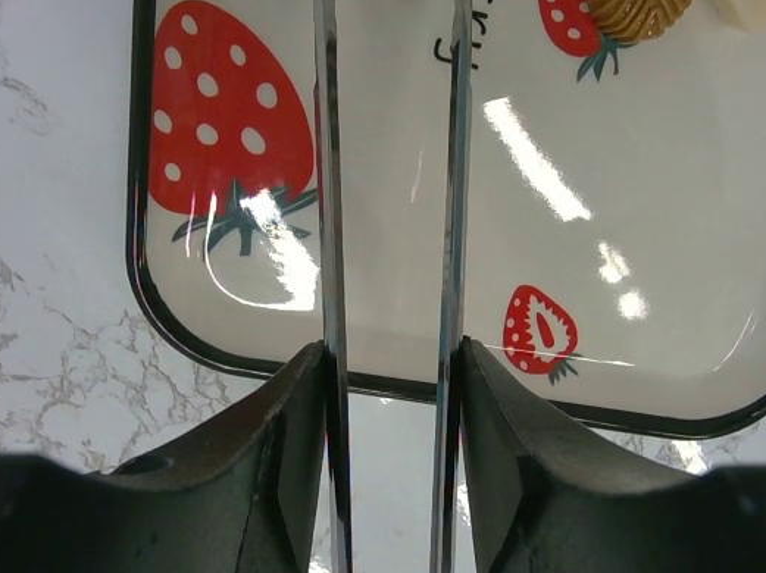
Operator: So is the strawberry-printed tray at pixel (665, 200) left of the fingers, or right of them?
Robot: Right.
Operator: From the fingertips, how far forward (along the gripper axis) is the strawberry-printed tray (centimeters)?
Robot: Approximately 8.1cm.
